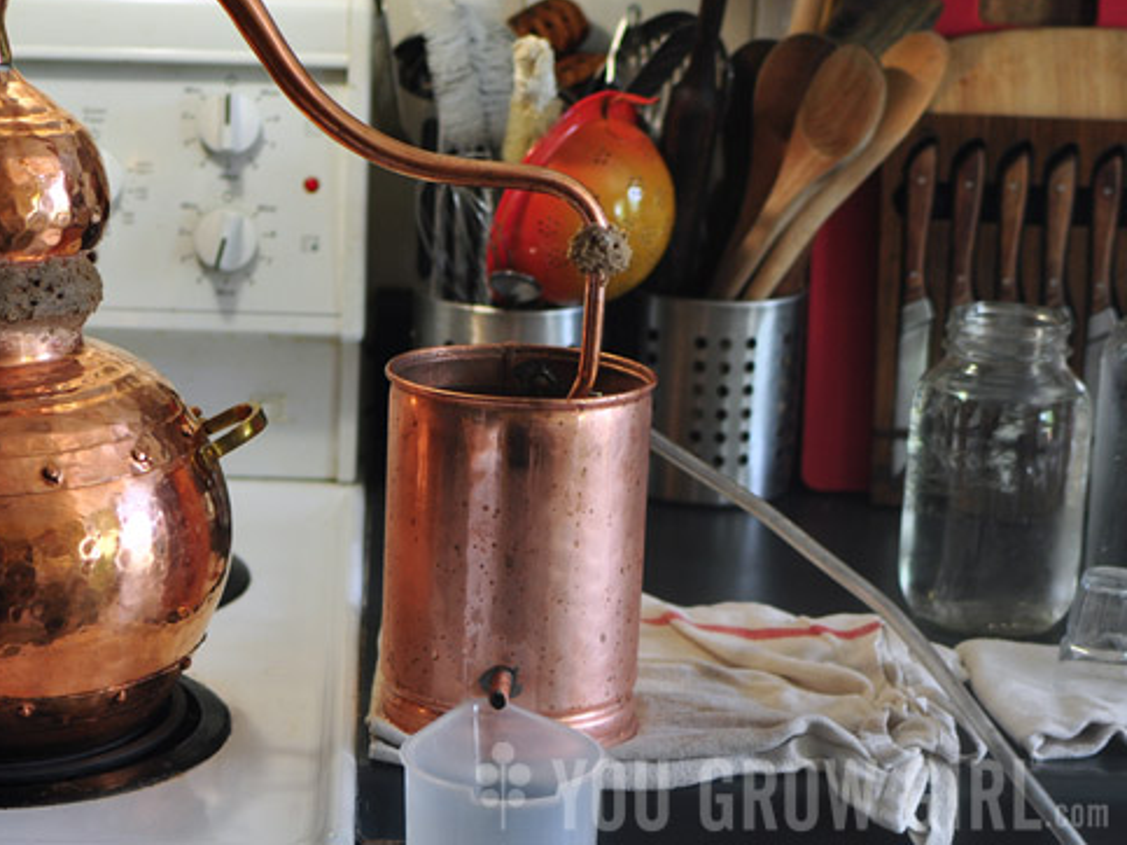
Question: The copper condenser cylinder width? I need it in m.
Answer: 0.12

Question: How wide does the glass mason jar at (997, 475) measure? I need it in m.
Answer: 0.10

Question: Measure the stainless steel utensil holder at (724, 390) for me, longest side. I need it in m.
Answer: 0.13

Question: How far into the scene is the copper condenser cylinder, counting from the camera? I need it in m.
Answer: 1.25

